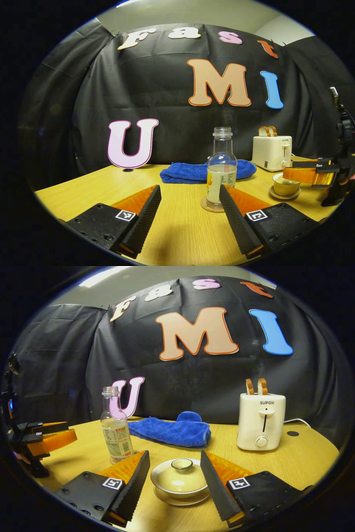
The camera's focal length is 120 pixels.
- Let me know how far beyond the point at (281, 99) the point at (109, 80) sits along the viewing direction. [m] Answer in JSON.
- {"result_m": 0.159}
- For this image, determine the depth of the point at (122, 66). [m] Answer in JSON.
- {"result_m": 0.643}
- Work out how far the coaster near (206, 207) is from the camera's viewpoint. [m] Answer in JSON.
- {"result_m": 0.211}
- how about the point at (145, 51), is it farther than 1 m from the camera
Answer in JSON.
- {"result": false}
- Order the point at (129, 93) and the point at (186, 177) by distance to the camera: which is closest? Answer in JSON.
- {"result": "point at (186, 177)"}
